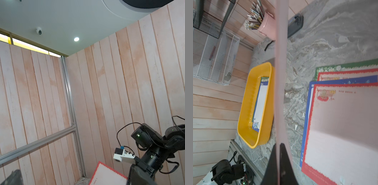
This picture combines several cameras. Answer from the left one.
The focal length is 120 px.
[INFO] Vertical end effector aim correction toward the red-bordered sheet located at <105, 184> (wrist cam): down
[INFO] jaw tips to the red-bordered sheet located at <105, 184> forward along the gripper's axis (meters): 0.197
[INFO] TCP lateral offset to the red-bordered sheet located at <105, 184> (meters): 0.101 to the right
